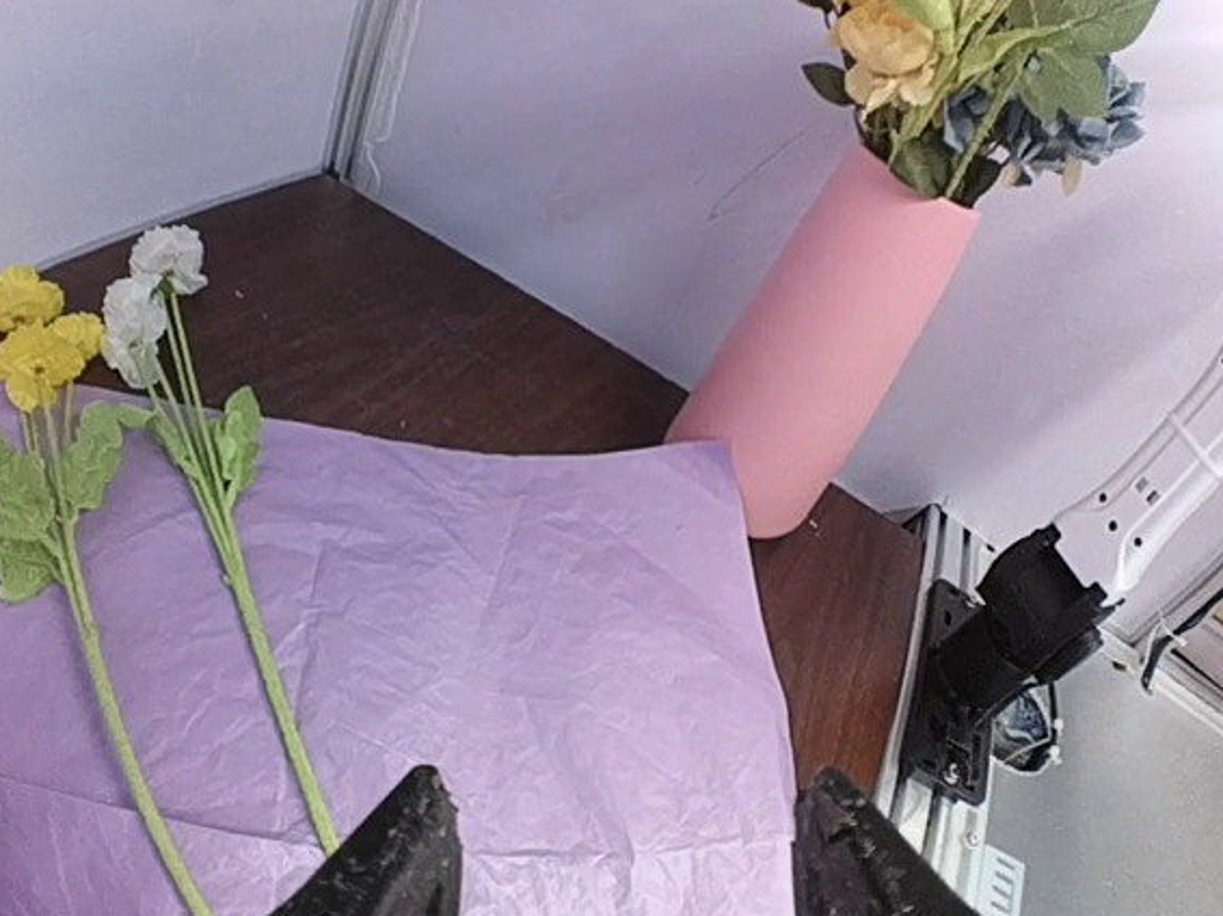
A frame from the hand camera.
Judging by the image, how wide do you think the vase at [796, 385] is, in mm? 100
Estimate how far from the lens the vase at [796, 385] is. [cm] 43.7
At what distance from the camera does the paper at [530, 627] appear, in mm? 390
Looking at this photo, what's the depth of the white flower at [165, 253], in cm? 44.5
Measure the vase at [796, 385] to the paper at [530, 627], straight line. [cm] 21.3
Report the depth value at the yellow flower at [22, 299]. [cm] 37.3
